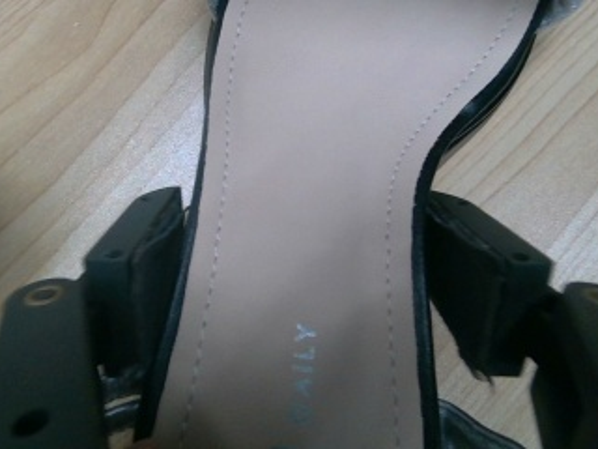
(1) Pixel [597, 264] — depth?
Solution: 0.122 meters
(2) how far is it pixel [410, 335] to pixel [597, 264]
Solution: 0.080 meters
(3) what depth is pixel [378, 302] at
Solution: 0.080 meters
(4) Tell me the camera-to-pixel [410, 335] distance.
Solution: 0.077 meters
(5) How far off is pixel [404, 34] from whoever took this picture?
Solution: 0.108 meters
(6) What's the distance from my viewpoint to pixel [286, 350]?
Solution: 0.077 meters
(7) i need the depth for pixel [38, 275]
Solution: 0.107 meters
